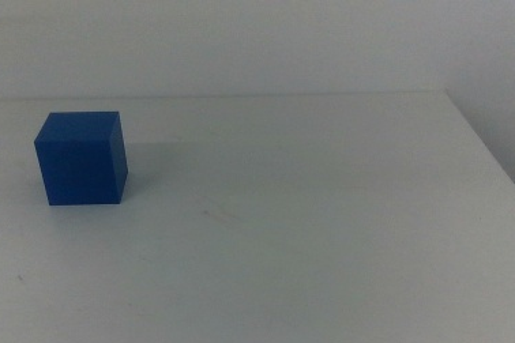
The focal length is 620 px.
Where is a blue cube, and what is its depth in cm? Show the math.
Pixel: (81, 155)
Edges: (81, 112), (81, 204)
Apparent size = 204 − 112 = 92 px
Physical size ≈ 6.8 cm
Depth = focal length × physical size ÷ apparent size = 620 × 6.8 ÷ 92 = 45.8 cm
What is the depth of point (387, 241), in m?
0.416
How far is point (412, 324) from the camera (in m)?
0.348
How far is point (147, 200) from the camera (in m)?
0.464
